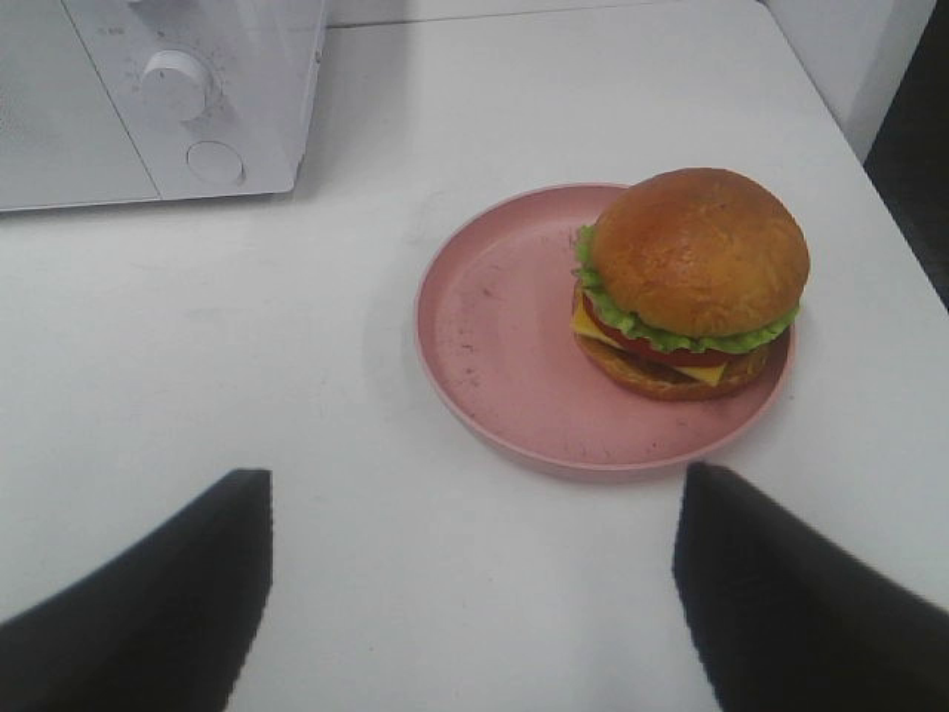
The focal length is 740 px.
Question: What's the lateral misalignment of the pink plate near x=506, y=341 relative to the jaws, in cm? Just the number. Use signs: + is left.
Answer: -2.5

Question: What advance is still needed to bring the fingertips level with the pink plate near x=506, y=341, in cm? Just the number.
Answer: 30.7

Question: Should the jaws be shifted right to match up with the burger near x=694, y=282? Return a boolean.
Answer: True

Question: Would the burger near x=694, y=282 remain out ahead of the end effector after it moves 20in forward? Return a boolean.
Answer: False

